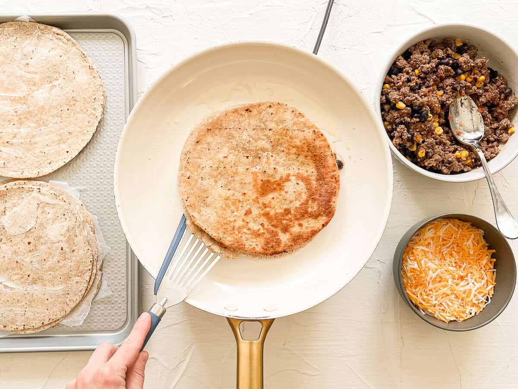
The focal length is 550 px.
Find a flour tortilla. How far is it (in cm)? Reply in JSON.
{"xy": [259, 178], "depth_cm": 62.6}
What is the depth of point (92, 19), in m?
0.703
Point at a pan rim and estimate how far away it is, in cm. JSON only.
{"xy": [318, 63], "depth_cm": 62.8}
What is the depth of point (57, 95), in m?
0.694
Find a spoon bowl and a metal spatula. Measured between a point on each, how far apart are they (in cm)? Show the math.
Spoon bowl: pixel (466, 121), depth ≈ 66.2 cm
Metal spatula: pixel (179, 273), depth ≈ 62.1 cm
Offset in the image plane ≈ 38.0 cm
Depth offset = 66.2 - 62.1 = 4.1 cm
Total distance = √(offset in the image plane² + depth offset²) = √(38.0² + 4.1²) = 38.2 cm
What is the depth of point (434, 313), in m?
0.671
